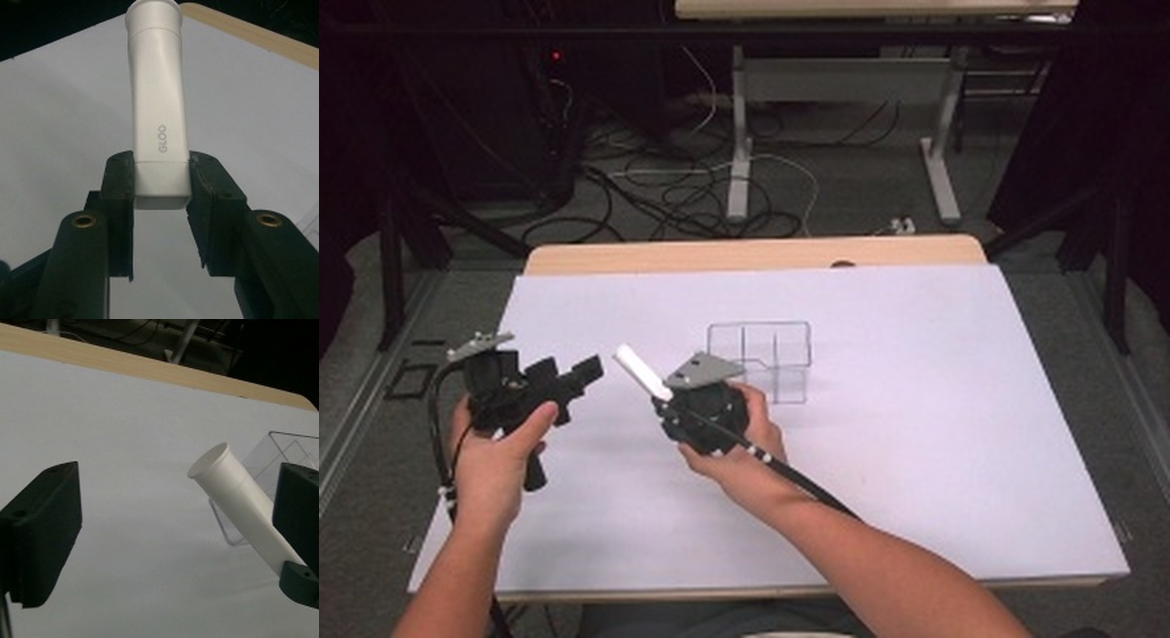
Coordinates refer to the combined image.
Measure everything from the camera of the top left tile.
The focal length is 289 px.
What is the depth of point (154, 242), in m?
0.190
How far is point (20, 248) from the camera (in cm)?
18.8
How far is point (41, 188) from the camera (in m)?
0.220
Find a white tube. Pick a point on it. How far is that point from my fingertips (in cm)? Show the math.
Where the fingertips would meet: at (157, 181), depth ≈ 11.2 cm
White tube: at (158, 105), depth ≈ 9.2 cm
Forward = object depth - fingertip depth = 9.2 - 11.2 = -2.0 cm
Right of the fingertips ≈ -0.1 cm
Down from the fingertips ≈ -2.6 cm
Straight-line distance = √(forward² + right² + down²) = √((-2.0)² + (-0.1)² + (-2.6)²) = 3.3 cm
